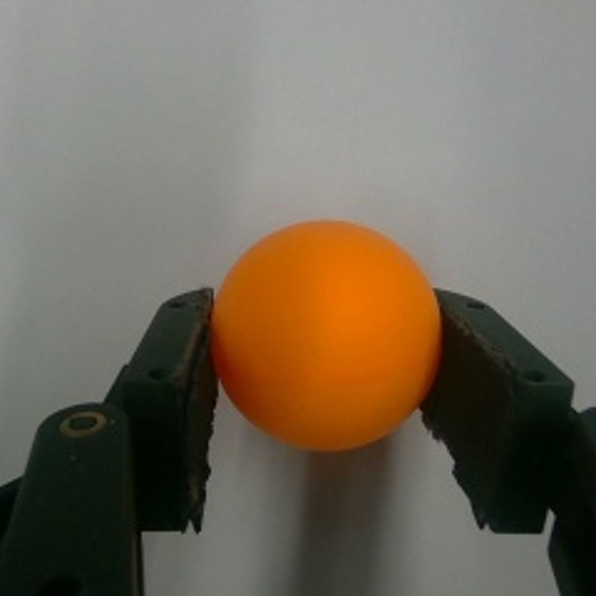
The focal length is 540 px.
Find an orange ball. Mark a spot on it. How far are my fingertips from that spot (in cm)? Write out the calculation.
Where the fingertips would meet: pixel (319, 334), depth ~ 11.4 cm
Orange ball: pixel (326, 316), depth ~ 7.3 cm
Forward = object depth - fingertip depth = 7.3 - 11.4 = -4.1 cm
Right of the fingertips ~ -0.2 cm
Down from the fingertips ~ -0.5 cm
Total distance = sqrt(forward**2 + right**2 + down**2) = sqrt((-4.1)**2 + (-0.2)**2 + (-0.5)**2) = 4.1 cm
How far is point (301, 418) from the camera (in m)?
0.075
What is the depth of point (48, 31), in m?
0.151
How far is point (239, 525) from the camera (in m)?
0.129
